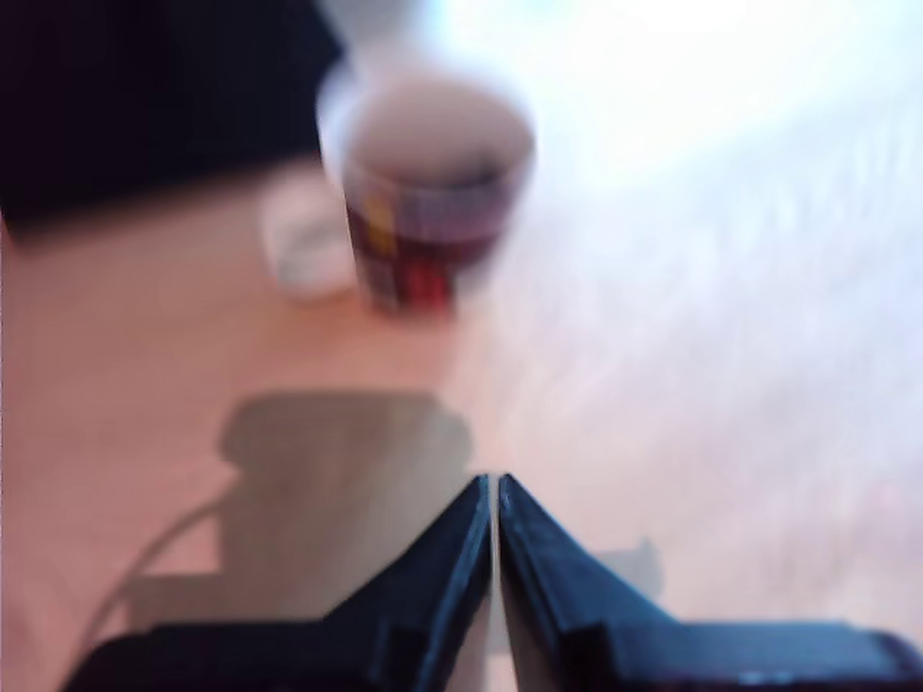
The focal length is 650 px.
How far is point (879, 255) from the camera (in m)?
0.34
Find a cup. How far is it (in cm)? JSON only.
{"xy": [427, 147], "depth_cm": 28.8}
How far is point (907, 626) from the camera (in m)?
0.25
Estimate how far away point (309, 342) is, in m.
0.27
